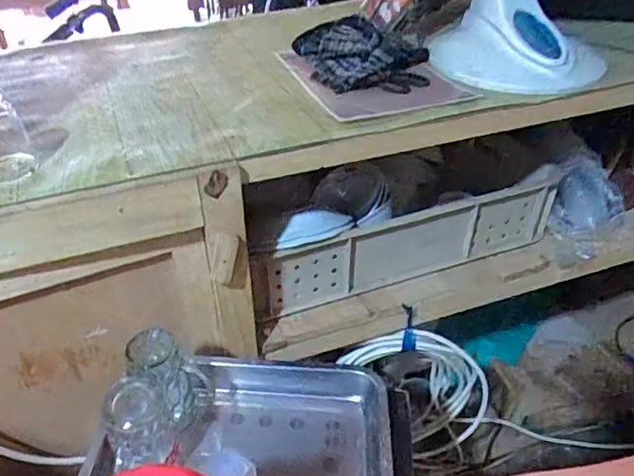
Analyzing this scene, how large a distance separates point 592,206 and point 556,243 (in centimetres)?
11.7

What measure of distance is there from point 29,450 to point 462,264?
764 mm

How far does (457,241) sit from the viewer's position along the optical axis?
98.7cm

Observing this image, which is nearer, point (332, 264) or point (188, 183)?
point (188, 183)

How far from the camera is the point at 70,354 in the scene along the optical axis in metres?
0.749

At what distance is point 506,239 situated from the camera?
1.040m

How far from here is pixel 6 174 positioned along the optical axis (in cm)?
64.5

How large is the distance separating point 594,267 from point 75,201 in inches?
37.60

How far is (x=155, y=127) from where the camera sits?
0.730 m

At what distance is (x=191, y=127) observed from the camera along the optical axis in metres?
0.735

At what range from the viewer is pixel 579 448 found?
1401 millimetres

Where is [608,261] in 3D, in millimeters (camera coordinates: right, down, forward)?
(562, 46, 1123)

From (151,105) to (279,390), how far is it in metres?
0.443

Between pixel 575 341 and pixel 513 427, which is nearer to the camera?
pixel 513 427

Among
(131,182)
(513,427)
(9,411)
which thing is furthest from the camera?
(513,427)

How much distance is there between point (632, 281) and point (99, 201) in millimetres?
1471

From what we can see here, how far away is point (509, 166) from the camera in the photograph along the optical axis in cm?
115.2

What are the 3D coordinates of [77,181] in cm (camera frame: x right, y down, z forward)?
(-28.5, -6.8, 63.5)

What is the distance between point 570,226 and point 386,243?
39.8cm

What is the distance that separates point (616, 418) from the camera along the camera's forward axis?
1397mm

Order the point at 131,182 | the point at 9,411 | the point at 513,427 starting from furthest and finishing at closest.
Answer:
1. the point at 513,427
2. the point at 9,411
3. the point at 131,182

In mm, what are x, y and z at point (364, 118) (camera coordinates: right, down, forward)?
(62, -161, 748)
